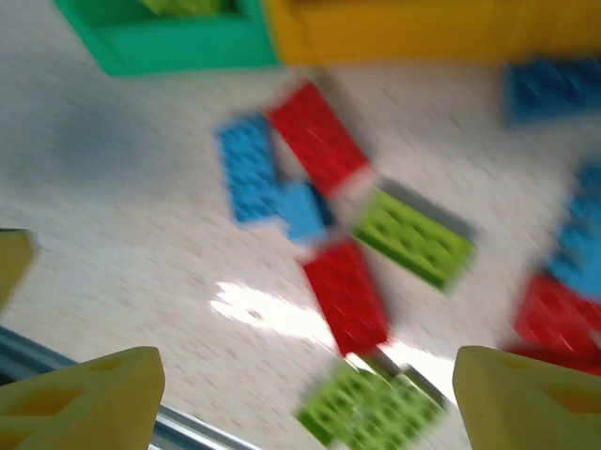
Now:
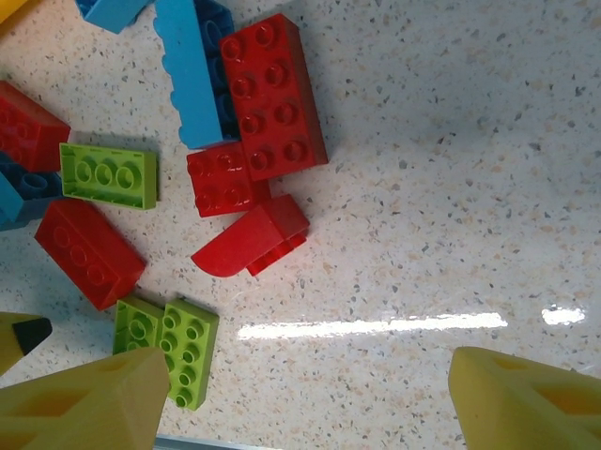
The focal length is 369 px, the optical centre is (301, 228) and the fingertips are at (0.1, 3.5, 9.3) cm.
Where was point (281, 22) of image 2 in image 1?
out of view
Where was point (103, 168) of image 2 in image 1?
[411, 231]
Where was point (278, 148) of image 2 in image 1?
out of view
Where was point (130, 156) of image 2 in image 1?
[444, 232]
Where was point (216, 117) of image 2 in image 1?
out of view
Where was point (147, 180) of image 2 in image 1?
[454, 264]
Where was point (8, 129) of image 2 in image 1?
[322, 149]
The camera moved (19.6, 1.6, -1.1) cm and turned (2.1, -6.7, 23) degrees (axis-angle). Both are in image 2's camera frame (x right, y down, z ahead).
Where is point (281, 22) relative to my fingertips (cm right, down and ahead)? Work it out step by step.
Same point in image 1: out of view, so can't triangulate
Depth ≈ 14.9 cm
Right of the camera = (x − centre x) × depth / focal length = (281 − 301) × 14.9 / 369 = -0.8 cm
Down from the camera = (y − centre y) × depth / focal length = (22 − 228) × 14.9 / 369 = -8.3 cm
From the fingertips = (right, down, depth) − fingertips = (-0.8, -8.3, 14.9) − (0.1, 3.5, 9.3) = (-0.9, -11.8, 5.6) cm
Between the fingers? no
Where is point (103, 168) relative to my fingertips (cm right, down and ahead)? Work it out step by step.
Same point in image 1: (411, 231)
Lens distortion: small
With the camera's turn undone = (411, 231) rotated by (-2.1, 6.7, -23) degrees = (453, 191)
Disparity in x = 453 − 103 = 350 px
Pixels from centre = 453 − 301 = 152 px
Depth = (focal length × move right − pixels from centre × move ahead) / disparity = (369 × 19.6 − 152 × (-1.1)) / 350 = (7232.4 − (-167.2)) / 350 = 7399.6 / 350 = 21.1 cm
Right of the camera ≈ -11.5 cm
Down from the camera ≈ -3.5 cm
From the fingertips = (right, down, depth) − fingertips = (-11.5, -3.5, 21.1) − (0.1, 3.5, 9.3) = (-11.6, -7.0, 11.8) cm
Between the fingers? no
